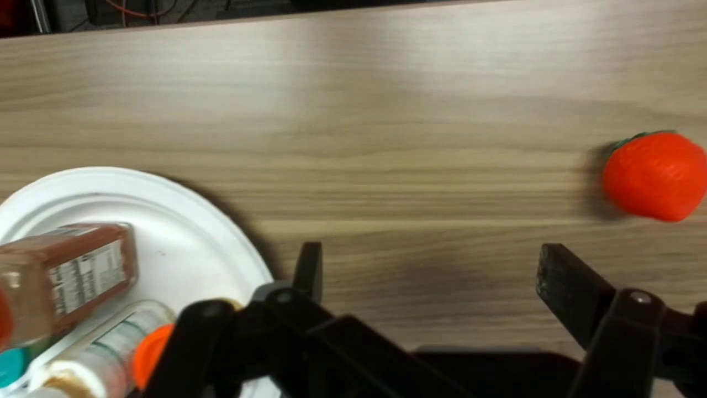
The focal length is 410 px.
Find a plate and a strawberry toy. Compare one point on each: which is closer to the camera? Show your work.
Plate: pixel (200, 260), depth ≈ 26.4 cm
Strawberry toy: pixel (654, 176), depth ≈ 19.8 cm
Comparison: 19.8 < 26.4
Answer: strawberry toy
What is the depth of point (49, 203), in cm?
24.7
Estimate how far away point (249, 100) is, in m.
0.246
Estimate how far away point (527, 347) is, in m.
0.261
